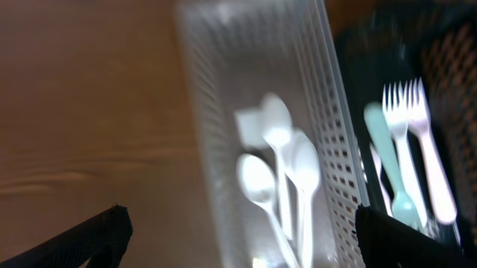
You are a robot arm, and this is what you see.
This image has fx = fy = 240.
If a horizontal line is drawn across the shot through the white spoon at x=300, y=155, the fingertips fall below it.
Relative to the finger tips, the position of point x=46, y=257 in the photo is lower.
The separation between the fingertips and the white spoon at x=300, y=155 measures 20.5 centimeters.
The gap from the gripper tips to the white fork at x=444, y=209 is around 28.6 centimeters.
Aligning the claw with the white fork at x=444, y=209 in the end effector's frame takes 22.5 centimeters right and 11.9 centimeters down.
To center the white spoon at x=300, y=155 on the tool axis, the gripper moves 7.2 centimeters right and 7.6 centimeters down.
